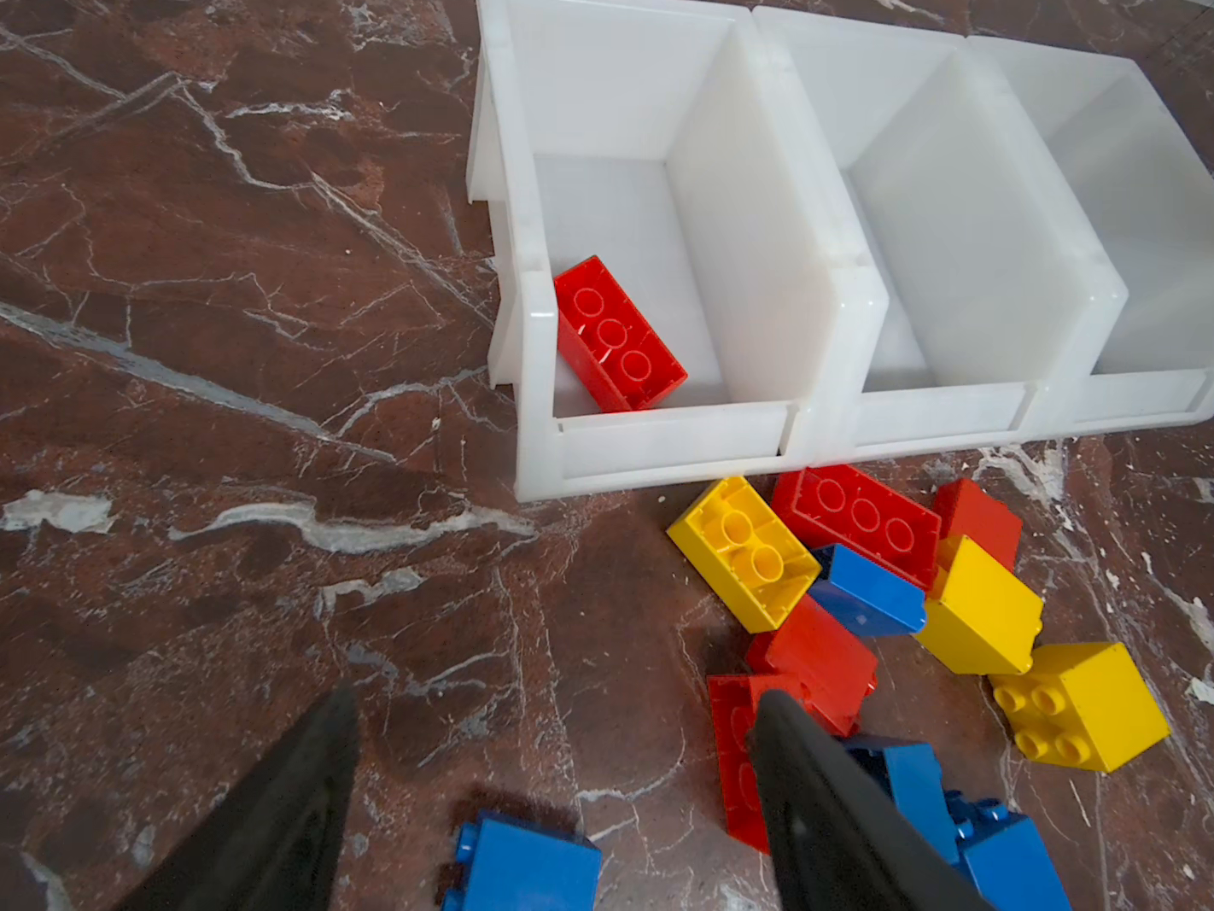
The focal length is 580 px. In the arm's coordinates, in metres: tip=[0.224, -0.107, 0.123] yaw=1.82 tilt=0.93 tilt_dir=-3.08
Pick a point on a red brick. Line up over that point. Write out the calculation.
Red brick: at (620, 340)
Spot straight below the gripper: (468, 707)
Error right in the picture ≈ 0.054 m
Error up in the picture ≈ 0.129 m
Picture right, in the arm's axes = (cos(yaw), sin(yaw)) = (cos(1.82), sin(1.82)) = (-0.247, 0.969)
Picture up, in the arm's axes = (-sin(yaw), cos(yaw)) = (-0.969, -0.247)
Move = error right * picture right + error up * picture up = 0.054 * (-0.247, 0.969) + 0.129 * (-0.969, -0.247) = (-0.138, 0.020) m
Goal = tip + move = (0.224, -0.107) + (-0.138, 0.020) = (0.086, -0.087) m
Distance to move = sqrt((-0.138)^2 + 0.020^2) = 0.139 m
Lined up before the move (within 0.02 m)? 0.139 >= 0.02, so no
